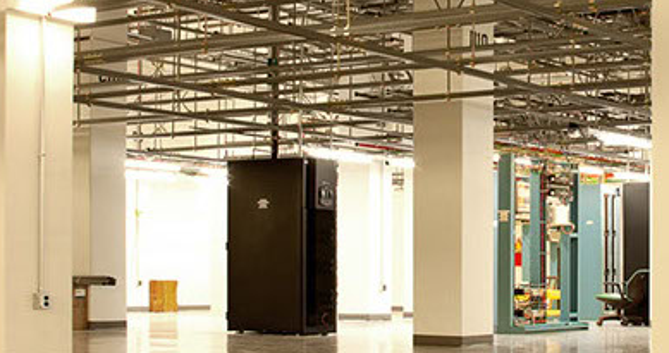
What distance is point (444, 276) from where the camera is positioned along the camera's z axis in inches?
743

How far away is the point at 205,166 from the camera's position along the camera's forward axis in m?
37.1

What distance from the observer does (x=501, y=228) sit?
22771 millimetres

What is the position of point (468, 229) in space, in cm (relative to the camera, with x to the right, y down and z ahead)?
(186, 74, 1886)

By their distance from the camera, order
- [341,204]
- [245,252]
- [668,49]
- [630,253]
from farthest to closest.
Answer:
[341,204], [630,253], [245,252], [668,49]

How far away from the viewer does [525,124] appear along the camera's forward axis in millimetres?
26361

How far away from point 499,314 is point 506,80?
22.9ft

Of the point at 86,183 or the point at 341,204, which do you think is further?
the point at 341,204

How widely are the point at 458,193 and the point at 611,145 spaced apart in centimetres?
1232

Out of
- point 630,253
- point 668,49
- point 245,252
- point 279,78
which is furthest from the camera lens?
point 630,253

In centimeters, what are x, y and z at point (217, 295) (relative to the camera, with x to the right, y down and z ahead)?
(-334, 345, 4024)

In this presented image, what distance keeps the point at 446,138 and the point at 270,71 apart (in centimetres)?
262

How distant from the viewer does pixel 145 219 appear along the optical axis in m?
39.7

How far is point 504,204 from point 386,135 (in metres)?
6.37

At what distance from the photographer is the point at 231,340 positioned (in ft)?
71.1

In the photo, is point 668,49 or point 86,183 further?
point 86,183

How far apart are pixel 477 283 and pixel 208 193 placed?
74.0ft

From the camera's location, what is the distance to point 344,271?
35625 millimetres

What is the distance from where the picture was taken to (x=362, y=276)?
35247 mm

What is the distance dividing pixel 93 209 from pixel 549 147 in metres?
9.69

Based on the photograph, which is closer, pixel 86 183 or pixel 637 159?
pixel 86 183

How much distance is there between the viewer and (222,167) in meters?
37.5

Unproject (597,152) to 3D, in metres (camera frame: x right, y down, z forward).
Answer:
(6.15, -0.57, 31.48)
